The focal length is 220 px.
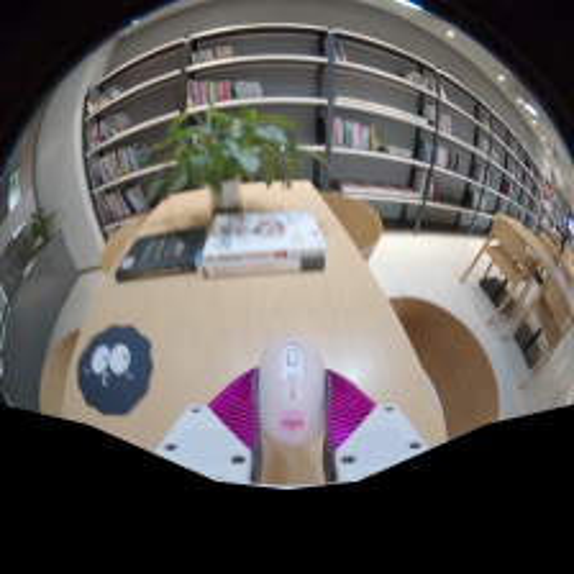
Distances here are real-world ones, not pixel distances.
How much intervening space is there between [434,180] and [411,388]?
250.5 centimetres

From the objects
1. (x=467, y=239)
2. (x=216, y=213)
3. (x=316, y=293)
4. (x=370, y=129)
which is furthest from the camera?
(x=467, y=239)

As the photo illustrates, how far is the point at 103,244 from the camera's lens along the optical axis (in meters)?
1.700

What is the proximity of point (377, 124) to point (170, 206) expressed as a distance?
196.7 cm

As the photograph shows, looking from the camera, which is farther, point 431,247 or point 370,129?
point 431,247

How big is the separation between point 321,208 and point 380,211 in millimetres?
1887

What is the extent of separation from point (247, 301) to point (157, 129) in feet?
6.729

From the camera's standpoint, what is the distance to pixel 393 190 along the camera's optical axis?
6.126ft

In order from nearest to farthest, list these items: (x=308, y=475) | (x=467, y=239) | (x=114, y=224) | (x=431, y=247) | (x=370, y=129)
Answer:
(x=308, y=475)
(x=370, y=129)
(x=114, y=224)
(x=431, y=247)
(x=467, y=239)

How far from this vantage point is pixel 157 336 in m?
0.357

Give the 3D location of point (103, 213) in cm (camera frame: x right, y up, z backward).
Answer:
(-189.8, 74.6, -161.0)

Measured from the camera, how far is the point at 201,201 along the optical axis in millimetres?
842

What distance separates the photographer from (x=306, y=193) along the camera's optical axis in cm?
87.7

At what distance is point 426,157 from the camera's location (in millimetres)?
1652

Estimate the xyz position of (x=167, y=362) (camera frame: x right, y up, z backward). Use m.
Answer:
(-0.200, -0.128, -0.321)

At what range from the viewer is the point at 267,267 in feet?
1.570

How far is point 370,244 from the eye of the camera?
2.361 ft

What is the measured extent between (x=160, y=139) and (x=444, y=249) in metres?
3.110

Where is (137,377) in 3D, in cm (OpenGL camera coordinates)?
(-25.4, -15.5, -29.0)

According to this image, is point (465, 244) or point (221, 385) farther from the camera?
point (465, 244)

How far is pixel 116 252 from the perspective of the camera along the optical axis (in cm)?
69.7

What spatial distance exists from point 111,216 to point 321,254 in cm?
232.0

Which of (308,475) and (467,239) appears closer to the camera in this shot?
(308,475)
